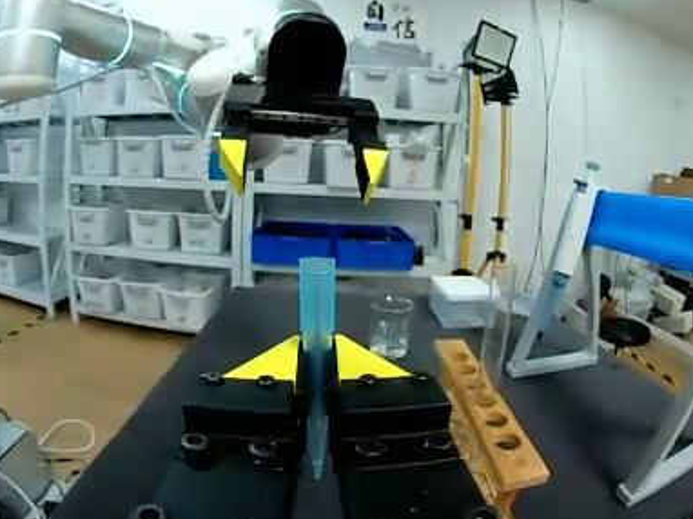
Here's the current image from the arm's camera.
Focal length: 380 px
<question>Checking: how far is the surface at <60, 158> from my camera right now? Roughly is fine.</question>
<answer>216 cm</answer>
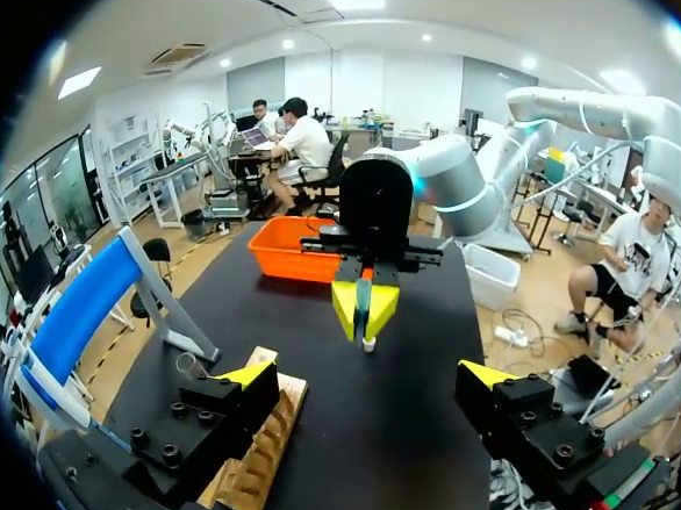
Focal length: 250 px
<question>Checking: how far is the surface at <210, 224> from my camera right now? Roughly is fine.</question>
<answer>257 cm</answer>
